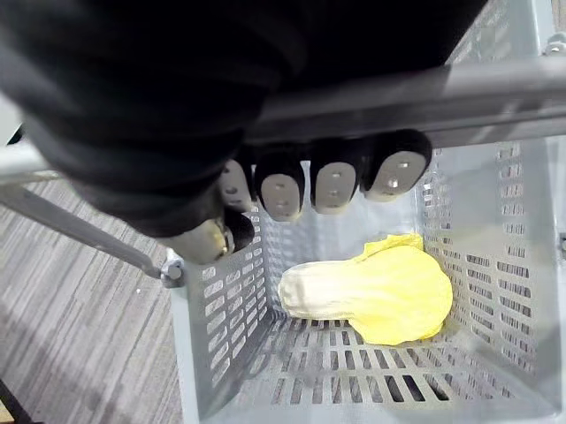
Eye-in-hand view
Report the depth value at the spot at column 473, row 284.
1. 509 millimeters
2. 242 millimeters
3. 115 millimeters
Answer:
2
Report the depth value at the spot at column 304, row 116.
1. 70 millimeters
2. 34 millimeters
Answer:
1
Report the depth value at the spot at column 344, row 337.
1. 293 millimeters
2. 1198 millimeters
3. 593 millimeters
Answer:
1
Report the depth value at the spot at column 201, row 257.
1. 172 millimeters
2. 302 millimeters
3. 98 millimeters
Answer:
3
